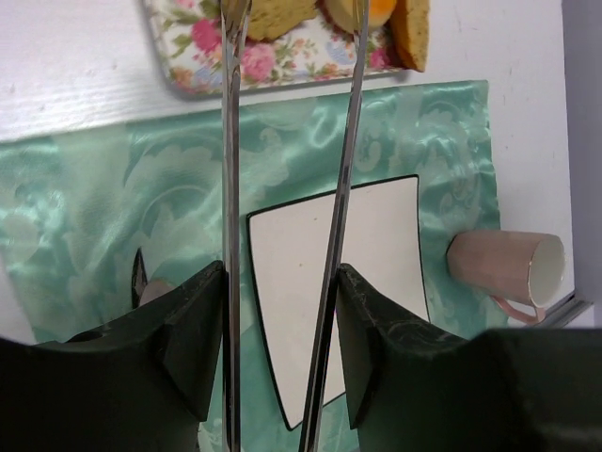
### Which is nearest the camera out of the surface at (477, 304) and the surface at (30, 304)?
The surface at (30, 304).

### i need the depth for the surface at (176, 101)
Answer in mm.
Around 296 millimeters.

### In this picture, how far from the camera is the surface at (323, 74)? Answer in mm.
Around 362 millimeters.

### Compared with the surface at (133, 233), is the surface at (485, 231) farther from the camera?
Yes.

### How far is the surface at (174, 437) from where the picture was taken? Answer in mm.
Around 87 millimeters.

### For the log: distance between the surface at (133, 233) and the surface at (176, 101)? Answer in mm.
Around 110 millimeters.

### Please determine how far apart the surface at (323, 74) and the surface at (174, 437) are. Answer in mm.
Around 345 millimeters.

